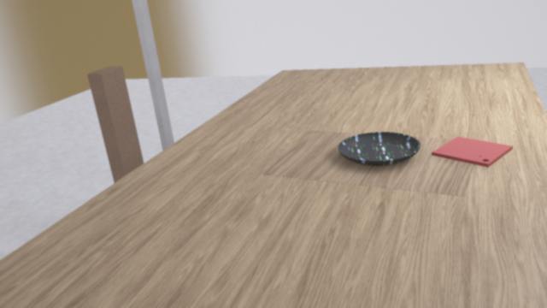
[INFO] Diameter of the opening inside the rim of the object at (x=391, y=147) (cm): 18
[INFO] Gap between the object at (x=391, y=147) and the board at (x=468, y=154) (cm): 3
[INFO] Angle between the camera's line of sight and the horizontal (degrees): 21
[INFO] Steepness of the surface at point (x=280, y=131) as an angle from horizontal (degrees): 0
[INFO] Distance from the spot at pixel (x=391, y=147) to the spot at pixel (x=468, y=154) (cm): 18
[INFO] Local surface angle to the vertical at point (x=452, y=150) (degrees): 90
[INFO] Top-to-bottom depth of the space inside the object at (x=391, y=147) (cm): 2
